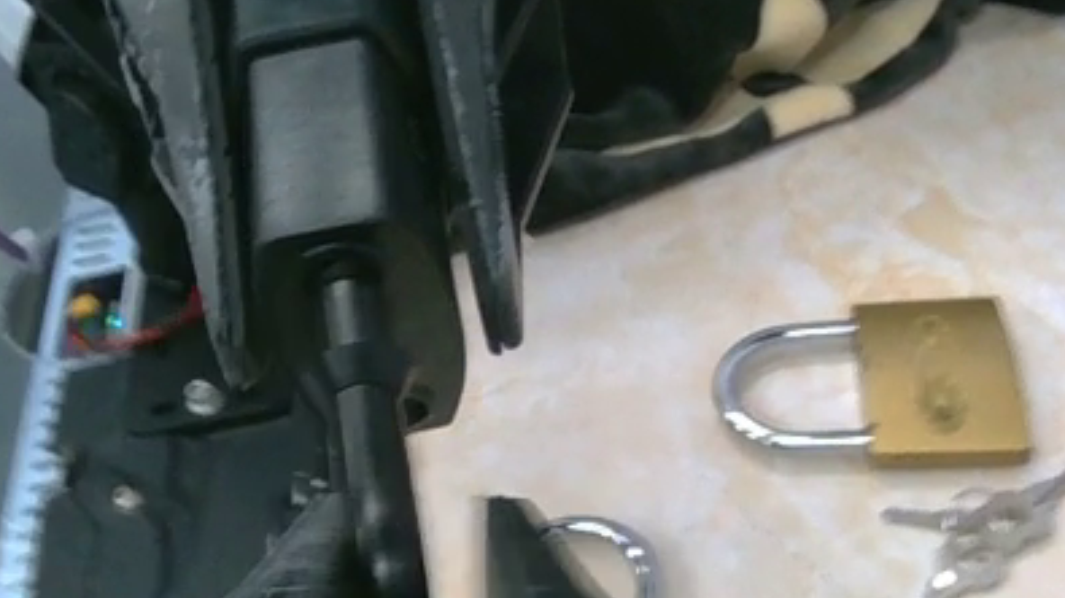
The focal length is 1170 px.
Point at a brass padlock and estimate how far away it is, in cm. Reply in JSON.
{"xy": [942, 389], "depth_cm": 39.2}
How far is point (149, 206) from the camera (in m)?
0.465
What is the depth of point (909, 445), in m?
0.382
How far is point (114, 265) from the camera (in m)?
0.539
